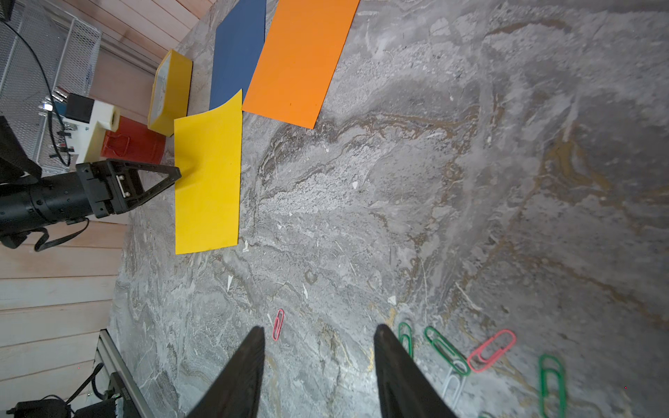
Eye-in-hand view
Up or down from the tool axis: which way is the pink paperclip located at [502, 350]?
Move down.

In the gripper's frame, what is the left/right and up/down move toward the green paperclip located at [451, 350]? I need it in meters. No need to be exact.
You'd move 0.08m right and 0.04m down.

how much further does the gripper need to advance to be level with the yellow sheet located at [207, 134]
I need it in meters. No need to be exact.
Around 0.32m forward.

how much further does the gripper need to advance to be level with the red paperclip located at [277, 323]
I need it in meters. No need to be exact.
Around 0.09m forward.

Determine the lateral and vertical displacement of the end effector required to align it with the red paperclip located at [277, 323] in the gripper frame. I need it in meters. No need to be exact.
Go 0.04m left and 0.11m down.

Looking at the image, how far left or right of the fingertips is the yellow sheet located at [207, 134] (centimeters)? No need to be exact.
Approximately 19cm left.

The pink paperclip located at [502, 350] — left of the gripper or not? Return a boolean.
False

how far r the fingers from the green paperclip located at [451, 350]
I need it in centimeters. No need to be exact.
Distance is 9cm.

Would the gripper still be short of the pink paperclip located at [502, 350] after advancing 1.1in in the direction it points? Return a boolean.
False

